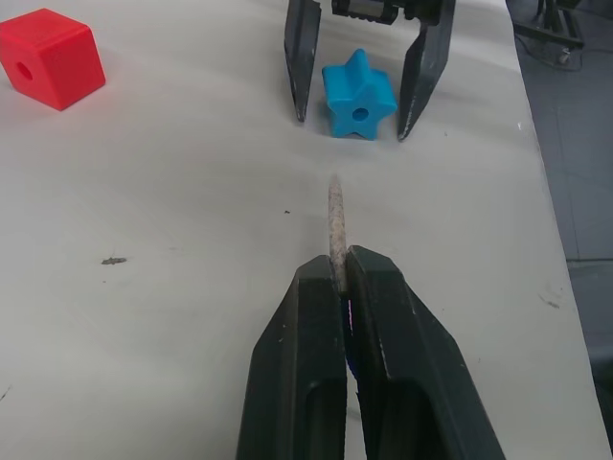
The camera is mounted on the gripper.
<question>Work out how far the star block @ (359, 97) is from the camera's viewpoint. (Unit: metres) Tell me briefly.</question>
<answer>The z-distance from the camera to the star block @ (359, 97) is 0.165 metres.</answer>
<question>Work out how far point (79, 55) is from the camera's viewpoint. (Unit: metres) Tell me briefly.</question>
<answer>The z-distance from the camera to point (79, 55) is 0.160 metres.</answer>
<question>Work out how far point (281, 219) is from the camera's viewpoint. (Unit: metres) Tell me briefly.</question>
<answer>The z-distance from the camera to point (281, 219) is 0.148 metres.</answer>
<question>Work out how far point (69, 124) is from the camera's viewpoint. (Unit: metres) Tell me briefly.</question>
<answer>The z-distance from the camera to point (69, 124) is 0.165 metres.</answer>
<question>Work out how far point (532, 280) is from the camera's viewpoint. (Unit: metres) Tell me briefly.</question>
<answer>The z-distance from the camera to point (532, 280) is 0.153 metres.</answer>
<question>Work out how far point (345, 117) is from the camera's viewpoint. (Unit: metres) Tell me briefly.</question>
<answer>The z-distance from the camera to point (345, 117) is 0.173 metres.</answer>
